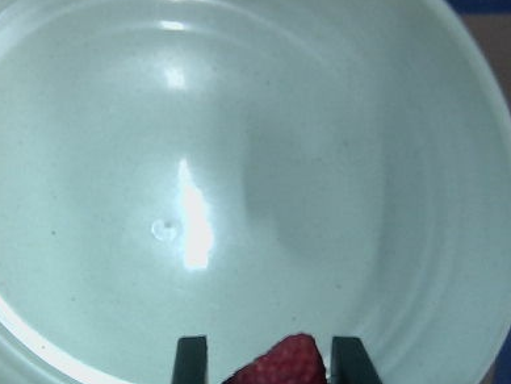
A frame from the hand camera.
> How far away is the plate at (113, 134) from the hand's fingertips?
About 8.2 cm from the plate at (113, 134).
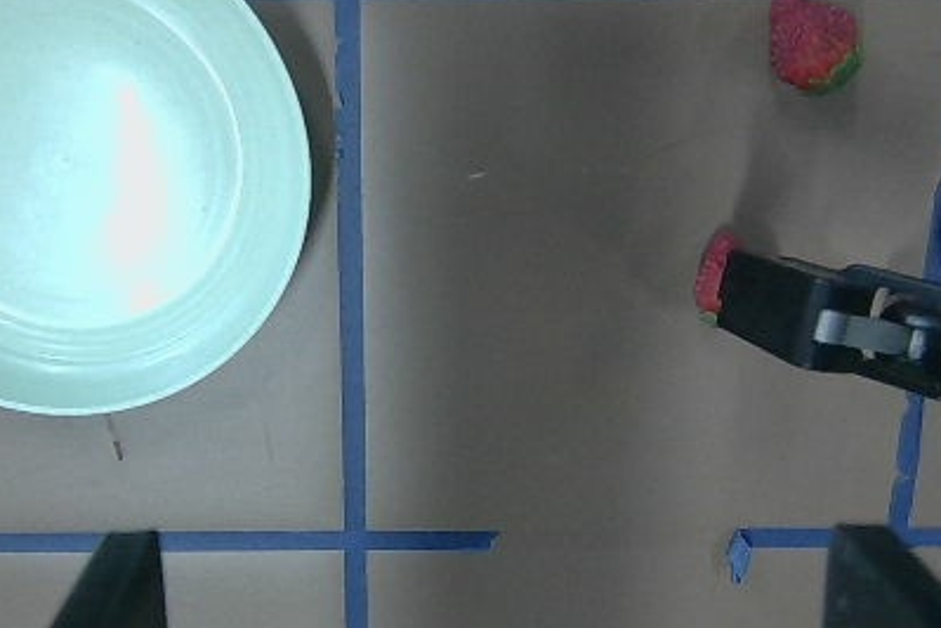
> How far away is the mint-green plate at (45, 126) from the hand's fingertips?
About 32.5 cm from the mint-green plate at (45, 126).
